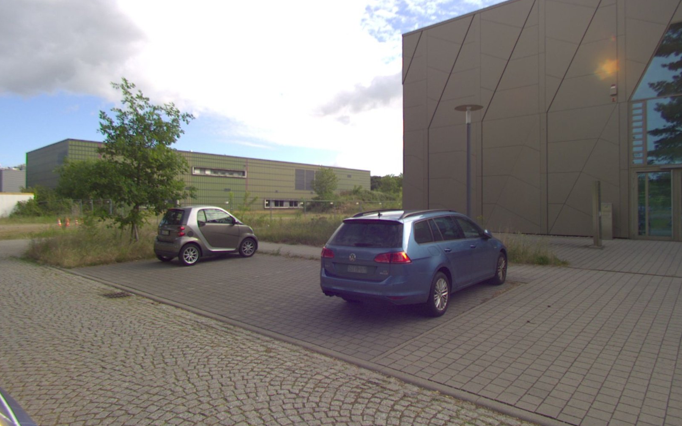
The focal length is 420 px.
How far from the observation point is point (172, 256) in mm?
10987

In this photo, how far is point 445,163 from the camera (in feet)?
65.9

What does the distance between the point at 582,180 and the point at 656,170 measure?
7.58ft

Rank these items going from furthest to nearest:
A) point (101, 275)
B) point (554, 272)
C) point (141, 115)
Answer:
point (141, 115) → point (101, 275) → point (554, 272)

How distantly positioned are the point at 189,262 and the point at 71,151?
57.2 metres

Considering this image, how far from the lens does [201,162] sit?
71.8 meters

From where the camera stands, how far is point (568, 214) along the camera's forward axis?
16.5m

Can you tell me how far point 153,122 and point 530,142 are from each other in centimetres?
1463

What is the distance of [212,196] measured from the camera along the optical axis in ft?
241

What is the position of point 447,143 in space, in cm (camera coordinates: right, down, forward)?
(507, -320, 1998)

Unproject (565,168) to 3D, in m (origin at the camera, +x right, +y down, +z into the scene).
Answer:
(8.87, -1.69, 16.61)

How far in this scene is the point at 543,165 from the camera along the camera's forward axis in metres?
17.1

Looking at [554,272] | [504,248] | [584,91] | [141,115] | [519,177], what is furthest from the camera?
[519,177]

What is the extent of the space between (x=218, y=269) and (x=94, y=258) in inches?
153

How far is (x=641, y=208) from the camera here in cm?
1509

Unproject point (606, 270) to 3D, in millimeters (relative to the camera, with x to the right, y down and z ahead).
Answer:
(5760, 1214, 9221)

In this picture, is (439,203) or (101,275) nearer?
(101,275)

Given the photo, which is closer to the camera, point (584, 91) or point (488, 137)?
point (584, 91)

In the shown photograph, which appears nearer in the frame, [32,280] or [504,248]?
[504,248]

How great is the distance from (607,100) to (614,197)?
354cm

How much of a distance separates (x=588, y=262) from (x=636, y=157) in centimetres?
722

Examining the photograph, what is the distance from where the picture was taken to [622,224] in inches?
606

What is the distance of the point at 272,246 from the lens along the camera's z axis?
15.6 metres
